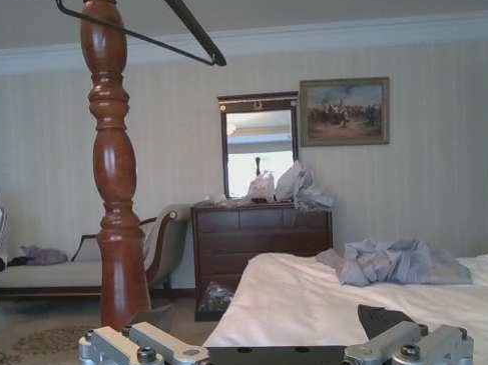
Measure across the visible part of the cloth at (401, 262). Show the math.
Physical size: about 45.3 cm
Edge pixels: (326, 264), (457, 261)
Apparent size = sqrt((457 - 326)^2 + (264 - 261)^2) = 131 px
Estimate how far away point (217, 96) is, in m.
3.681
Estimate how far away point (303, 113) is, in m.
3.700
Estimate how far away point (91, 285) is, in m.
3.147
